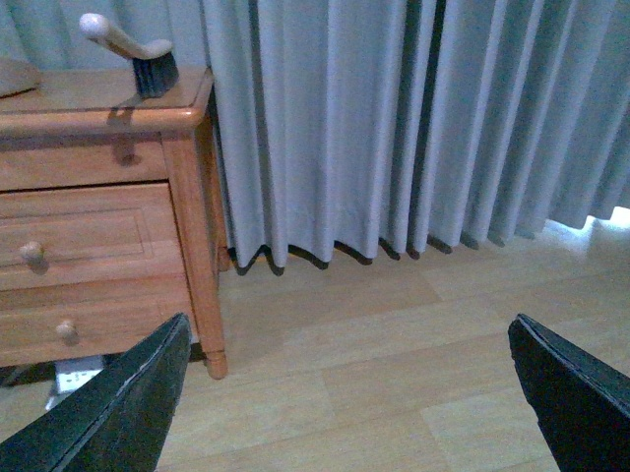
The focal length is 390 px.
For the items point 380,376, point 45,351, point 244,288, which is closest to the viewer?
point 45,351

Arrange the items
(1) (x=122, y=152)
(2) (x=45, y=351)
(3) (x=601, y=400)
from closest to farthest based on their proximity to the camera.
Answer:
(3) (x=601, y=400), (1) (x=122, y=152), (2) (x=45, y=351)

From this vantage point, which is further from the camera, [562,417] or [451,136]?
[451,136]

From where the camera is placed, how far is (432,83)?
33.09 inches

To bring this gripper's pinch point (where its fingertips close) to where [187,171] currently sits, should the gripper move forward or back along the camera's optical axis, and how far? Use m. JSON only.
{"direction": "forward", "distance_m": 0.413}

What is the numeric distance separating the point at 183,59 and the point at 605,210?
3.744ft

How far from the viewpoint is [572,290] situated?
1039mm

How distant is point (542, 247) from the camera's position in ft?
3.927

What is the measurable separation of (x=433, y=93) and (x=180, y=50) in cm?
53.1

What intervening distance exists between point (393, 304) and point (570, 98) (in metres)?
0.633

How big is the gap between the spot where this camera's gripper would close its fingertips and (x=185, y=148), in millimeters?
460

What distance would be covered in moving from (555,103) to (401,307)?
60.8cm

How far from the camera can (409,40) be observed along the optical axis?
31.22 inches

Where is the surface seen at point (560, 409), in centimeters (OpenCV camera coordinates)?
(5.2, 3.6, 8.3)

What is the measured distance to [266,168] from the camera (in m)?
0.884

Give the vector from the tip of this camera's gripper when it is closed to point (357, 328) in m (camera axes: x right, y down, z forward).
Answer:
(0.093, 0.183, 0.815)

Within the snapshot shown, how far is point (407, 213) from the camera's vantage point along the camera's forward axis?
956 millimetres

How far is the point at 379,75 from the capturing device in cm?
81.8

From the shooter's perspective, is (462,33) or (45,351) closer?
(45,351)

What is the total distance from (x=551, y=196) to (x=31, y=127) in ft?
3.856

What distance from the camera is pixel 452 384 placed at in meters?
0.776

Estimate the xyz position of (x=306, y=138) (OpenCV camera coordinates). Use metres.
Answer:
(-0.018, -0.232, 0.882)

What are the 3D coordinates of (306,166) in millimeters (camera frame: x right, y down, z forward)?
(-19, -172, 909)

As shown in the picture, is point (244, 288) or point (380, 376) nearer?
point (380, 376)

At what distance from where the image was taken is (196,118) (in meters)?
0.485

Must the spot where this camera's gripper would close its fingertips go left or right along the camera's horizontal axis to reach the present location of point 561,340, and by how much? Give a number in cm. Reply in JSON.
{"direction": "right", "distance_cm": 4.7}

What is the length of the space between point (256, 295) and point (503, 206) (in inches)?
27.50
